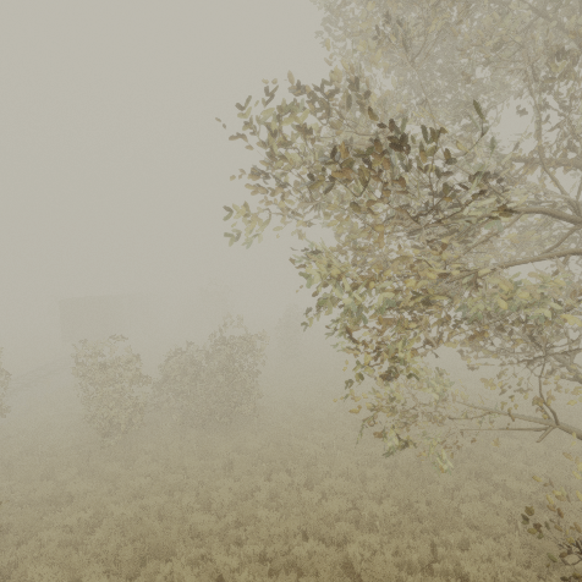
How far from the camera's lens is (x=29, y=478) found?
468 inches

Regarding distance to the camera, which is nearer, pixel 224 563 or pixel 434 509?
pixel 224 563

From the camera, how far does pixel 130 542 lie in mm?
8614

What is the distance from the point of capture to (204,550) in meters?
8.41

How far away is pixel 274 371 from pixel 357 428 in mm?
10962

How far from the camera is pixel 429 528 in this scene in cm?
883

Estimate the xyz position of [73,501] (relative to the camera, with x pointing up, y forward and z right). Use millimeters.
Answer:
(-5914, 10454, -6069)

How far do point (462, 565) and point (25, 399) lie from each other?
2181 centimetres

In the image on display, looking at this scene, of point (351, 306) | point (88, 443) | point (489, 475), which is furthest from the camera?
point (88, 443)

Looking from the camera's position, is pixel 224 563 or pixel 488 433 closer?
pixel 224 563

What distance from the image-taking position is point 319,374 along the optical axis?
24511 mm

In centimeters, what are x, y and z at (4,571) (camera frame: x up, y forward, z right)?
(-614, 805, -626)

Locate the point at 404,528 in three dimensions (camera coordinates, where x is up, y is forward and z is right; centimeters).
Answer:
(-546, 868, 257)

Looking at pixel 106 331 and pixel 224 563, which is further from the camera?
pixel 106 331

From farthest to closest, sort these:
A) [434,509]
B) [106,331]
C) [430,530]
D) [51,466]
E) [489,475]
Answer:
[106,331] → [51,466] → [489,475] → [434,509] → [430,530]

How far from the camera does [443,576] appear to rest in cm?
767

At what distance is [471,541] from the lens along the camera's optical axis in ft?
27.1

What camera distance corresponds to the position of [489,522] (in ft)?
28.9

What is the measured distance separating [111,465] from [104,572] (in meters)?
4.58

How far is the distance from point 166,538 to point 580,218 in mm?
9776

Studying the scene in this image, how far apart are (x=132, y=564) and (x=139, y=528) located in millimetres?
801

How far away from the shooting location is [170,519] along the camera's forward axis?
946 cm
